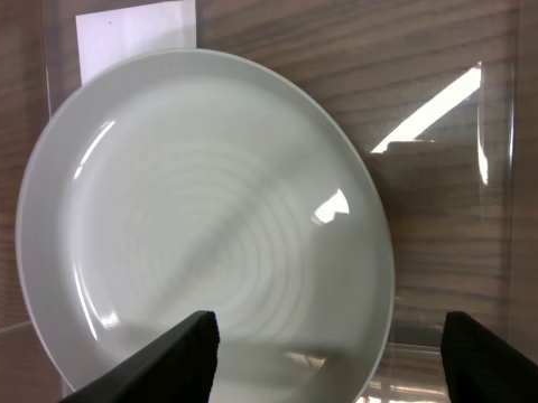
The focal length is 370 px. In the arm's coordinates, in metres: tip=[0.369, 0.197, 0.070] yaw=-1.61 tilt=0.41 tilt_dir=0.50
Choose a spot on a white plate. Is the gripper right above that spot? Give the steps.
White plate: pixel (201, 207)
Spot straight below the gripper: (357, 267)
Error right in the image ≈ -0.075 m
Error up in the image ≈ 0.024 m
Image right, in the arm's axes = (cos(yaw), sin(yaw)) = (cos(-1.61), sin(-1.61)) = (-0.039, -0.999)
Image up, in the arm's axes = (-sin(yaw), cos(yaw)) = (0.999, -0.039)
Move = error right · image right + error up · image up = -0.075 · (-0.039, -0.999) + 0.024 · (0.999, -0.039) = (0.027, 0.074) m
Target = tip + move = (0.369, 0.197) + (0.027, 0.074) = (0.396, 0.271) m
Length of the move = √(0.027² + 0.074²) = 0.079 m
Lined up (within 0.02 m)? 0.079 ≥ 0.02, so no
